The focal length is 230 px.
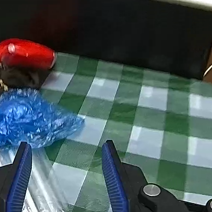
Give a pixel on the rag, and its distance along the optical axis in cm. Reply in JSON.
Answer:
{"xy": [7, 78], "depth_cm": 22.4}

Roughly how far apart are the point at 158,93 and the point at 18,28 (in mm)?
206

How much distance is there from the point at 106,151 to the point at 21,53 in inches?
6.34

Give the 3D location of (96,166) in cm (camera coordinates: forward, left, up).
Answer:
(19.3, 0.7, -5.2)

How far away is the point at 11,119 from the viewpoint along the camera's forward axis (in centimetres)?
19.6

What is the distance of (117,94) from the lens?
256 millimetres

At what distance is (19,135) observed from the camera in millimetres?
189

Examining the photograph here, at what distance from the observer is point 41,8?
0.833ft

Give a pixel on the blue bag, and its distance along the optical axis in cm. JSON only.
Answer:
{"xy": [26, 119], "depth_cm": 19.6}

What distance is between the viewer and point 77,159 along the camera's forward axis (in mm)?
198

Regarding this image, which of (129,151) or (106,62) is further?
(106,62)

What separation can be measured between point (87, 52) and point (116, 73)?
47 millimetres

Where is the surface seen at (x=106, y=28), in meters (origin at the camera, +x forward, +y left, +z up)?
(0.252, -0.003, 0.089)

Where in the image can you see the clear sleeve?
[44,202]

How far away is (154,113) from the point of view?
0.235 metres

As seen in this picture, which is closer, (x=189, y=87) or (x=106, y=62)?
(x=189, y=87)

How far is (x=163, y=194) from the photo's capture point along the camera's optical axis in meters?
0.080

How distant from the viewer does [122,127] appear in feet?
0.732

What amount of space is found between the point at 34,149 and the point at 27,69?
9.4cm

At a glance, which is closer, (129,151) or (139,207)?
(139,207)
